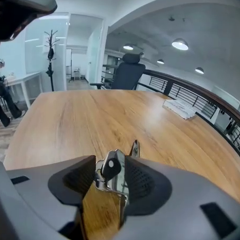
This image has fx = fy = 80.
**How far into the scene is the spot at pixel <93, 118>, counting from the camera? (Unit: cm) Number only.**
23.4

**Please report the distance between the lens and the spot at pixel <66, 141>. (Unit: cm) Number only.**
15.1

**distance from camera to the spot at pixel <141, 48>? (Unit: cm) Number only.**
433.3

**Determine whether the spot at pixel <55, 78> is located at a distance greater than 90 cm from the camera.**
yes

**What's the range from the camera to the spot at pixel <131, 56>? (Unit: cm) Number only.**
96.2

